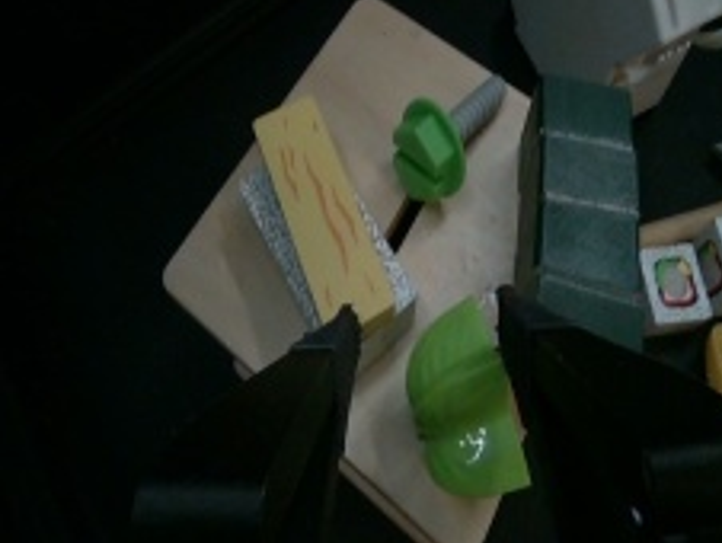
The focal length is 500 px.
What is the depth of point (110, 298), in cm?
31.7
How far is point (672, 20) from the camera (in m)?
0.273
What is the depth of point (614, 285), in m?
0.172
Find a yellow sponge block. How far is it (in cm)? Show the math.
Pixel: (340, 257)
Edges: (293, 232), (355, 207)
Size in the image = sqrt((355 - 293)**2 + (232 - 207)**2) = 67 px
Physical size ~ 2.4 cm
Depth = focal length * physical size / size in the image = 500 * 2.4 / 67 = 17.9 cm
